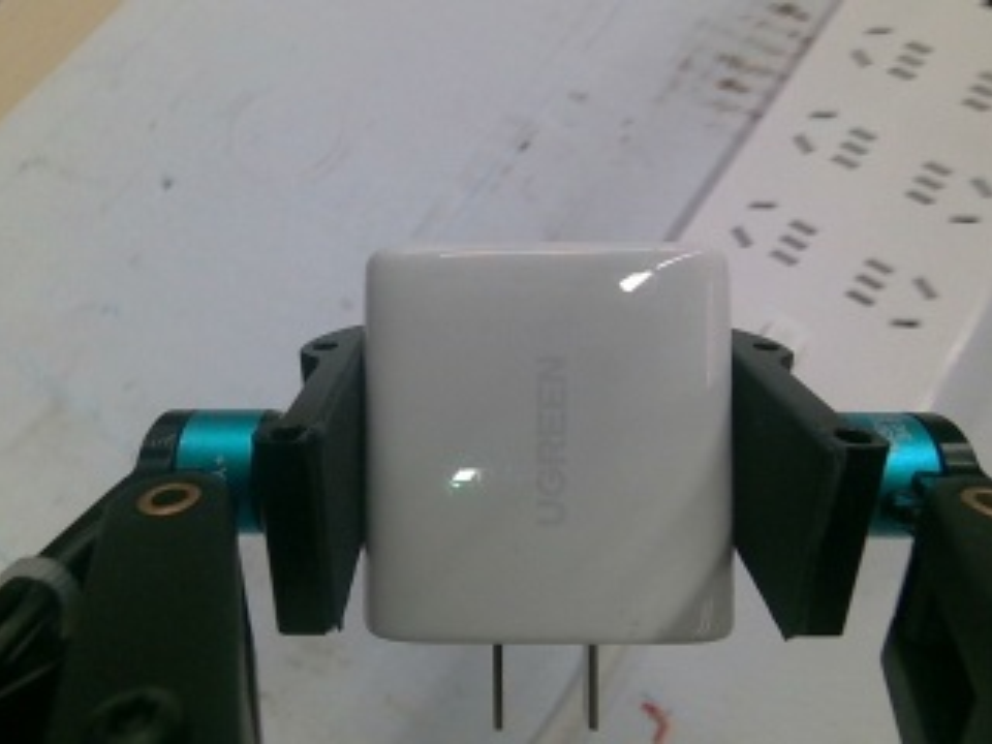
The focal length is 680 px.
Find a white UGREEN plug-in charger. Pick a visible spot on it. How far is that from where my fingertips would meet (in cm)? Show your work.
Where the fingertips would meet: pixel (535, 416), depth ≈ 11.4 cm
White UGREEN plug-in charger: pixel (553, 441), depth ≈ 8.9 cm
Ahead = object depth - fingertip depth = 8.9 - 11.4 = -2.5 cm
Right of the fingertips ≈ 0.0 cm
Down from the fingertips ≈ 0.2 cm
Distance = √(ahead² + right² + down²) = √((-2.5)² + 0.0² + 0.2²) = 2.5 cm
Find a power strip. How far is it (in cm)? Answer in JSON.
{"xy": [872, 209], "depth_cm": 21.1}
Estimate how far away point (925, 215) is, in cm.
20.9
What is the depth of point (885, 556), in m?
0.204
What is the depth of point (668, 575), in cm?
8.9
